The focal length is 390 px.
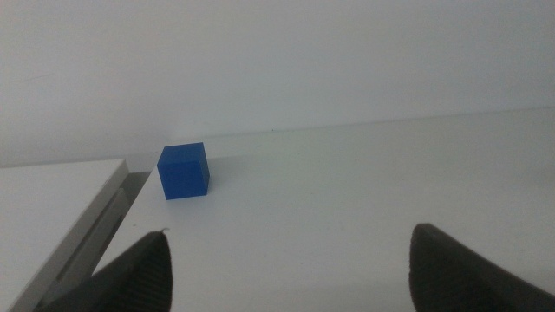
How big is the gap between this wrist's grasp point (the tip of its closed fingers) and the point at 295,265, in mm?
259

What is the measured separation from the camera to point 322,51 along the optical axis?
583 millimetres

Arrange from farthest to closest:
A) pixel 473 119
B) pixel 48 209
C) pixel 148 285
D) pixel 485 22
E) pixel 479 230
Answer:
pixel 473 119 > pixel 485 22 > pixel 48 209 > pixel 479 230 > pixel 148 285

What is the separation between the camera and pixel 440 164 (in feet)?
1.642

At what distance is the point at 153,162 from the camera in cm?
67.0

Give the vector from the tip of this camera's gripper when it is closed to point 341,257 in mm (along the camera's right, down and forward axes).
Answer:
(57, 65, 252)

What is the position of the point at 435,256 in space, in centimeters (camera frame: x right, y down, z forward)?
(4.1, 2.6, 10.1)

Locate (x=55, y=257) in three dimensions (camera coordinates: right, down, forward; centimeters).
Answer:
(-22.9, 10.6, 41.0)

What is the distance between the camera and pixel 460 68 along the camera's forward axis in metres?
0.596

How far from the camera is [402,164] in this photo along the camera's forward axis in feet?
1.672

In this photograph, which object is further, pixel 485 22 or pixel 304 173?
pixel 485 22

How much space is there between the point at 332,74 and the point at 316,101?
5.0 centimetres

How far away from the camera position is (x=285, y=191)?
48.0 centimetres

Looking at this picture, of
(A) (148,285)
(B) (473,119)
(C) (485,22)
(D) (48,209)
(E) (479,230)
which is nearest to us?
(A) (148,285)

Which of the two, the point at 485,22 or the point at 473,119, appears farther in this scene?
the point at 473,119

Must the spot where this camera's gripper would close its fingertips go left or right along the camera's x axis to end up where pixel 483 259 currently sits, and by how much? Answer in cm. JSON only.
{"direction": "right", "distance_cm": 4.5}

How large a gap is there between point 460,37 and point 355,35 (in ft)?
0.502

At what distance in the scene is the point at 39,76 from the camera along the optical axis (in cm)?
59.9

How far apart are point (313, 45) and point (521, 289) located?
21.00 inches

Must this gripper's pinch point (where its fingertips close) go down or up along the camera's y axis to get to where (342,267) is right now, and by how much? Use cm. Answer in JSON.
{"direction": "down", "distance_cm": 7.1}

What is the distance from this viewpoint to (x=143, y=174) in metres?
0.605

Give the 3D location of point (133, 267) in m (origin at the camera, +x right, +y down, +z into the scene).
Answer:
(-0.034, 0.026, 0.093)

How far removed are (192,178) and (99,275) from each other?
0.390 meters

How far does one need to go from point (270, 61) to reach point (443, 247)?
519 millimetres

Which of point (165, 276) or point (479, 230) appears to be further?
point (479, 230)

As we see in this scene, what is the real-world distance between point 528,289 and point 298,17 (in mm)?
531

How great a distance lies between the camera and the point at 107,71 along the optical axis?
0.596 metres
